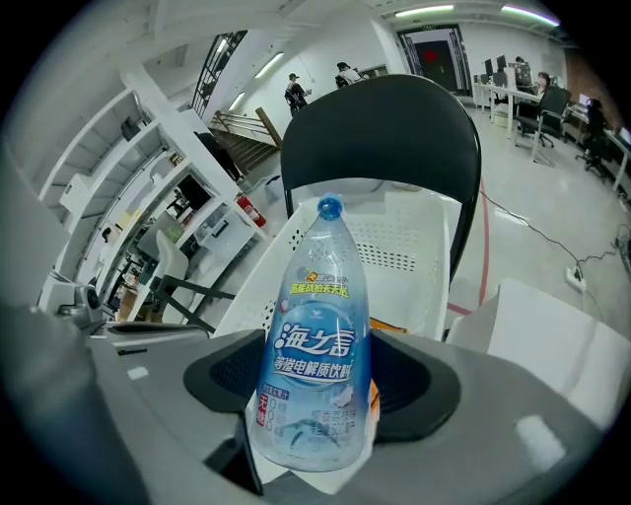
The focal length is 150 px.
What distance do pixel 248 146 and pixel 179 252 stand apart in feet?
13.312

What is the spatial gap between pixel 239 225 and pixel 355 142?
1293 millimetres

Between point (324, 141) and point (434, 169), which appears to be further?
point (324, 141)

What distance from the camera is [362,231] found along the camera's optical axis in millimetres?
290

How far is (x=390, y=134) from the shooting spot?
6.97 inches

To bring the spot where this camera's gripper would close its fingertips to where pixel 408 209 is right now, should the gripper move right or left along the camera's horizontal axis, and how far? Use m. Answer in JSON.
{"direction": "right", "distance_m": 0.148}

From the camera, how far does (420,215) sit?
0.192 metres

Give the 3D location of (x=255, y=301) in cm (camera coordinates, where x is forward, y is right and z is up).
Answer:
(24.3, -10.5, -7.7)

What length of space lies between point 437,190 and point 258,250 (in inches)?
58.08

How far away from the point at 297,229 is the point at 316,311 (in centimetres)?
24.2

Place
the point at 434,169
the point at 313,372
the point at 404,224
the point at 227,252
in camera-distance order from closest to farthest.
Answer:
1. the point at 313,372
2. the point at 434,169
3. the point at 404,224
4. the point at 227,252

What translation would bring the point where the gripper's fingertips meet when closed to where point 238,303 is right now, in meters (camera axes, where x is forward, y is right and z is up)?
(0.111, -0.118, -0.021)

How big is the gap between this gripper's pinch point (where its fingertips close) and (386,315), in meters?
0.256

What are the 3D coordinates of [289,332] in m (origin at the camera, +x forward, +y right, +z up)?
(0.067, -0.013, -0.037)

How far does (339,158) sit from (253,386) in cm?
34.0

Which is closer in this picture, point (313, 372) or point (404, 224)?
point (313, 372)

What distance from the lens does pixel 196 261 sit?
1.383 m

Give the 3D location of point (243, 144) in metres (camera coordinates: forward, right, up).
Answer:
(3.323, -2.035, 3.140)

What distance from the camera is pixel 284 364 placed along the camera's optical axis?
6.1 cm

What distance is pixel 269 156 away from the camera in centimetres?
341.5

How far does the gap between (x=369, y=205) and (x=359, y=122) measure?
0.148 meters

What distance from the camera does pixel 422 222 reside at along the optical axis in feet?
0.650

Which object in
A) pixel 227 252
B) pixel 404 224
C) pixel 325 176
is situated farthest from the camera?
pixel 227 252

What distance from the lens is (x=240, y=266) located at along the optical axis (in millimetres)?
1426

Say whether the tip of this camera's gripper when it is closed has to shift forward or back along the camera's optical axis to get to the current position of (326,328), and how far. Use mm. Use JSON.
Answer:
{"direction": "back", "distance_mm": 40}

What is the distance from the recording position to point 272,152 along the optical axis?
341.8 centimetres

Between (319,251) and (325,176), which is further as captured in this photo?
(325,176)
